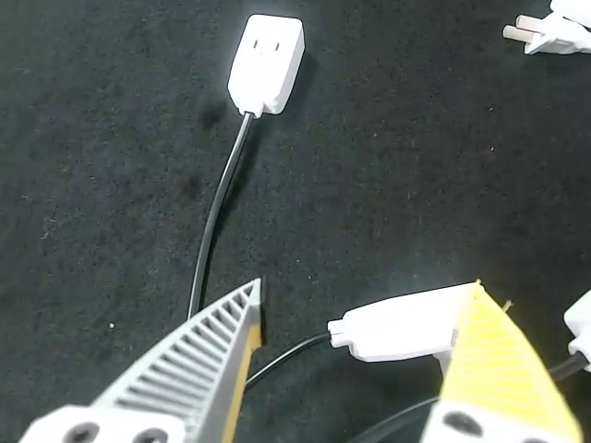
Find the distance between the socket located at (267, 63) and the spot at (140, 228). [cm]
~10.3 centimeters
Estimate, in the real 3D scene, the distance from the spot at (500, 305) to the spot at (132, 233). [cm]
~16.7 centimeters
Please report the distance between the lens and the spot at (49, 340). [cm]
~18.9 centimeters
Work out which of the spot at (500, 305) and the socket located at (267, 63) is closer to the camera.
the spot at (500, 305)
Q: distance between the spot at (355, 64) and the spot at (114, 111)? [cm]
~13.3 centimeters
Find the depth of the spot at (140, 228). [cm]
~20.3 centimeters
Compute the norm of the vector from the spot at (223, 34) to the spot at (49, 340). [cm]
~18.1 centimeters
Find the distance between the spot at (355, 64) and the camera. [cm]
~22.3 centimeters
